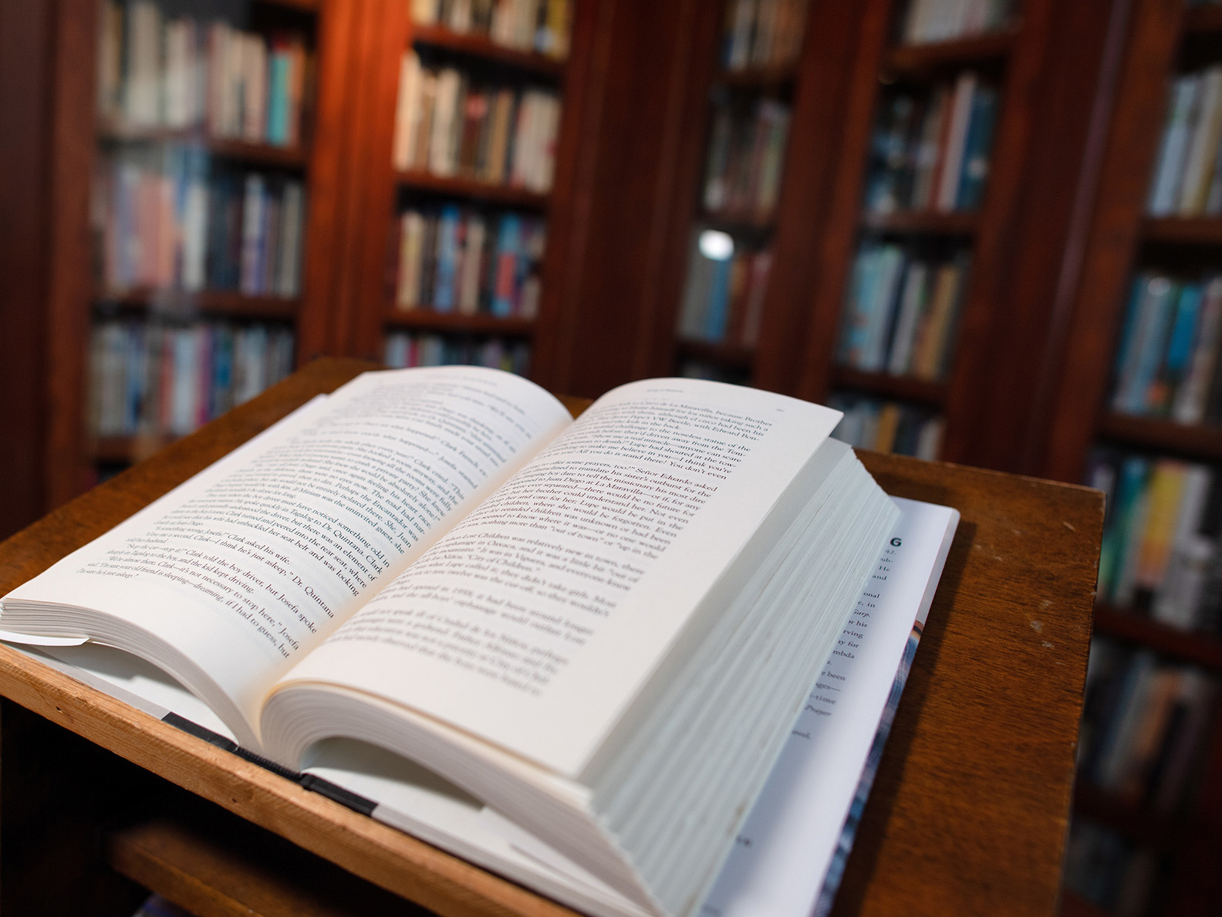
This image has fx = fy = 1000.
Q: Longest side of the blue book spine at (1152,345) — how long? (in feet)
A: ~0.8 ft.
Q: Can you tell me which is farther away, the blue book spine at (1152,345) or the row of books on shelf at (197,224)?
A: The row of books on shelf.
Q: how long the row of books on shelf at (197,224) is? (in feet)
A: ~1.5 ft.
